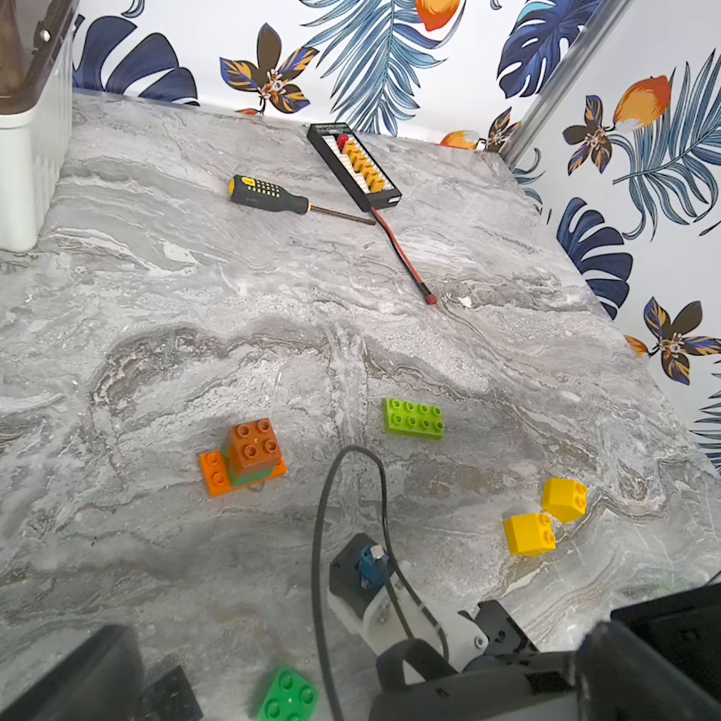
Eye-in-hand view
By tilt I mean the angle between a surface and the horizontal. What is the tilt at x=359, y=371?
0°

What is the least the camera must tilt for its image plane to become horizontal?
43°

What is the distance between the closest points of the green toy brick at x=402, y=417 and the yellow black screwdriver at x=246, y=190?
21.2 centimetres

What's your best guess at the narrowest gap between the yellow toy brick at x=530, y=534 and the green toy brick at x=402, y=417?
10.0 centimetres

